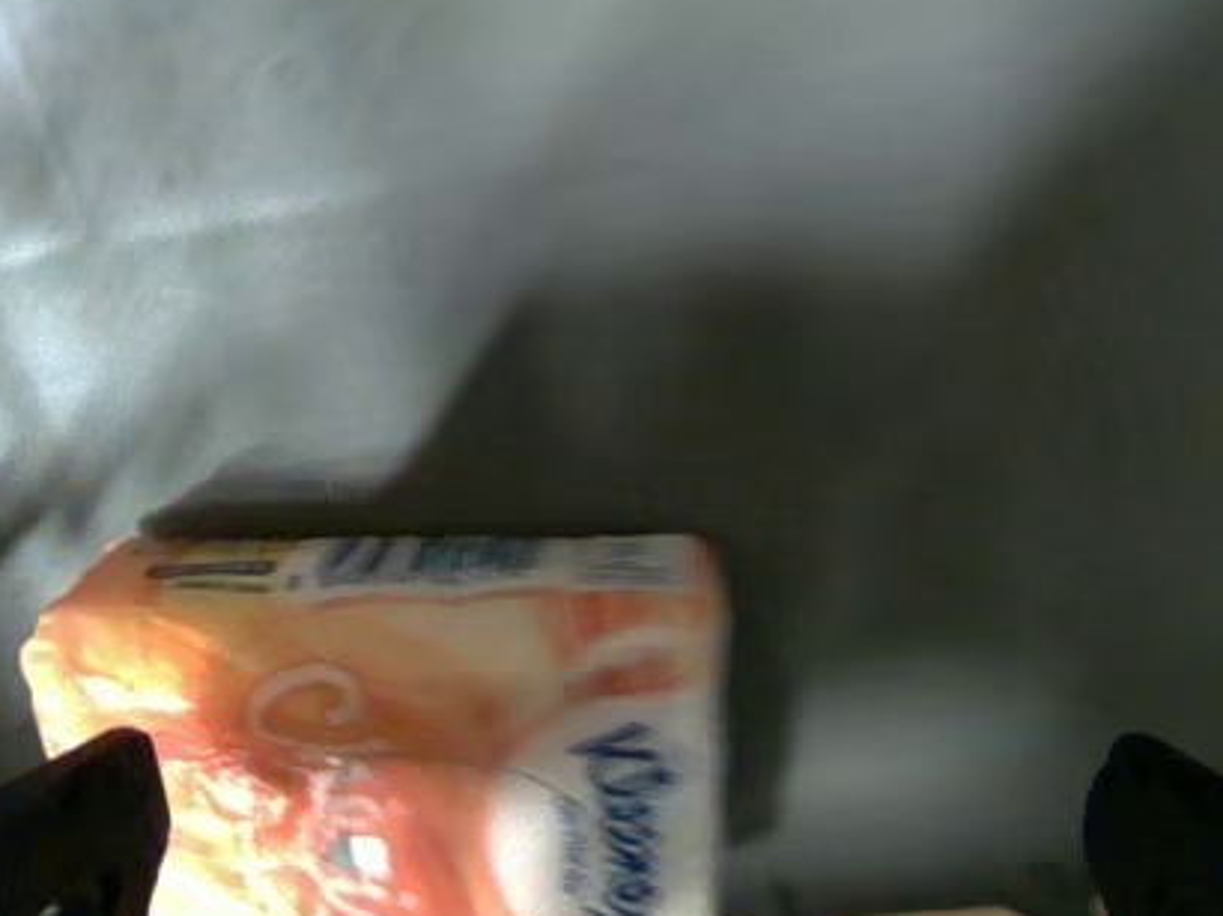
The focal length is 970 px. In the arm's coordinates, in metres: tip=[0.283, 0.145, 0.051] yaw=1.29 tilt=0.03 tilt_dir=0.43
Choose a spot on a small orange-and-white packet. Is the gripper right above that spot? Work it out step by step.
Small orange-and-white packet: pixel (422, 702)
Spot straight below the gripper: (610, 752)
Gap right in the image ~ -0.020 m
Gap up in the image ~ 0.003 m
Image right, in the arm's axes = (cos(yaw), sin(yaw)) = (cos(1.29), sin(1.29)) = (0.277, 0.961)
Image up, in the arm's axes = (-sin(yaw), cos(yaw)) = (-0.961, 0.277)
Move = gap right * image right + gap up * image up = -0.020 * (0.277, 0.961) + 0.003 * (-0.961, 0.277) = (-0.008, -0.018) m
New position = tip + move = (0.283, 0.145) + (-0.008, -0.018) = (0.275, 0.127) m
Distance to move = sqrt((-0.008)**2 + (-0.018)**2) = 0.01970 m
Lined up (within 0.02 m)? 0.01970 < 0.02, so yes
